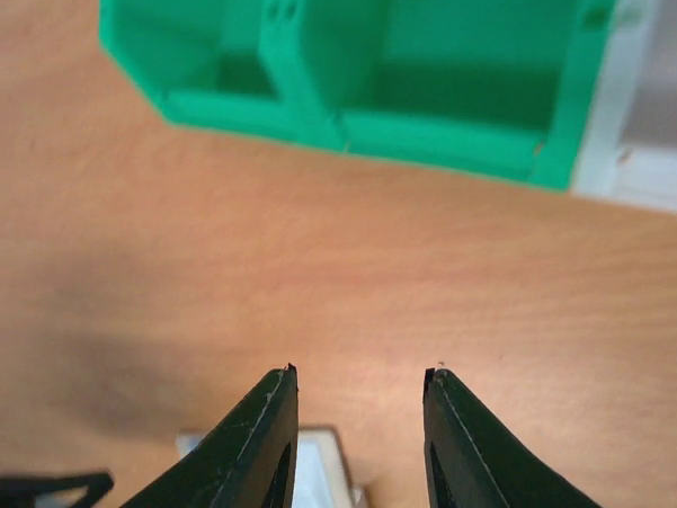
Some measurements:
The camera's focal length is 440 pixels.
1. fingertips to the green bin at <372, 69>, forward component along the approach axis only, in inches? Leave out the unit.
7.1
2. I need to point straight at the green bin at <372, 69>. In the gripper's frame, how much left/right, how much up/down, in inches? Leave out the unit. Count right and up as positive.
(0.2, 1.9)
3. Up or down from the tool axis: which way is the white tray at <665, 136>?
up
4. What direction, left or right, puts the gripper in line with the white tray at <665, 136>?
right
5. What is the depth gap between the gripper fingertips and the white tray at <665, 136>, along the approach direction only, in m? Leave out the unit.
0.121
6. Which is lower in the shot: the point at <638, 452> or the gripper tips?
the point at <638, 452>
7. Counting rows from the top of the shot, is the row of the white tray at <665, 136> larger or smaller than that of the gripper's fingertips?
smaller
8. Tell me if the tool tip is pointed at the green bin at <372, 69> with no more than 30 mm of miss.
no
